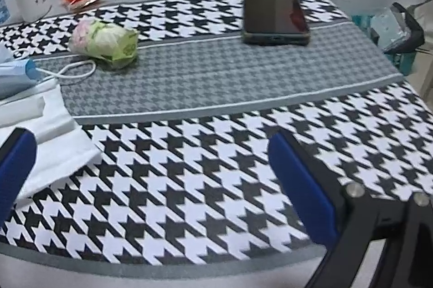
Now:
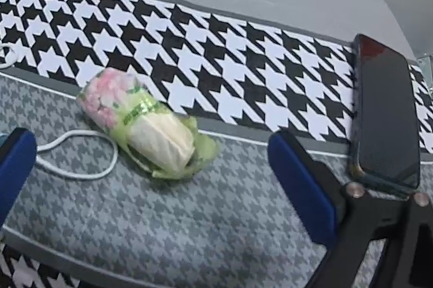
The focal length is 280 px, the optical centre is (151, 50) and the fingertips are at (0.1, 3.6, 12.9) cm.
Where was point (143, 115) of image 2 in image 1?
[101, 29]
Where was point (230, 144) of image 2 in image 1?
[159, 47]
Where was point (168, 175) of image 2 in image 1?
[119, 56]
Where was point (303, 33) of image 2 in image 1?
out of view
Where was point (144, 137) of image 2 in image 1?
[103, 39]
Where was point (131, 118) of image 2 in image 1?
[95, 34]
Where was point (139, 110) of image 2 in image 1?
[98, 28]
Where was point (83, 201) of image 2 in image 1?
[79, 90]
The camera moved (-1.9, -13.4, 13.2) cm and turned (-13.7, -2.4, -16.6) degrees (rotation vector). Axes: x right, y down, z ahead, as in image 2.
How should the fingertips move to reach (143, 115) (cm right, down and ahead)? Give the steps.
Match in image 1: (101, 29)
Lens distortion: small
Without the rotation = (101, 29) rotated by (13.7, 2.4, 16.6) degrees = (129, -52)
Parallax in y = -52 - 115 = -167 px
Pixels from centre = -52 - 50 = -102 px
Depth = (focal length × move down - pixels from centre × move ahead) / parallax = (280 × (-13.4) - (-102) × 13.2) / (-167) = (-3752 - (-1346.4)) / (-167) = -2405.6 / (-167) = 14.4 cm
Right of the camera = (x - centre x) × depth / focal length = (143 - 151) × 14.4 / 280 = -0.4 cm
Down from the camera = (y - centre y) × depth / focal length = (115 - 50) × 14.4 / 280 = 3.3 cm
From the fingertips = (right, down, depth) - fingertips = (-0.4, 3.3, 14.4) - (0.1, 3.6, 12.9) = (-0.5, -0.3, 1.5) cm
Is that point where the fingertips would close? maybe
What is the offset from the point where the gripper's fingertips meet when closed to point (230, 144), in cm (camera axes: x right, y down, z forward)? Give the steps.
Match in image 1: (159, 47)
Lens distortion: small
Without the rotation = (159, 47) rotated by (13.7, 2.4, 16.6) degrees = (182, -16)
Parallax in y = -16 - 144 = -160 px
Pixels from centre = -16 - 50 = -66 px
Depth = (focal length × move down - pixels from centre × move ahead) / parallax = (280 × (-13.4) - (-66) × 13.2) / (-160) = (-3752 - (-871.2)) / (-160) = -2880.8 / (-160) = 18.0 cm
Right of the camera ≈ 5.5 cm
Down from the camera ≈ 6.5 cm
From the fingertips = (right, down, depth) - fingertips = (5.5, 6.5, 18.0) - (0.1, 3.6, 12.9) = (5.4, 2.9, 5.1) cm
Is that point where the fingertips would close? no
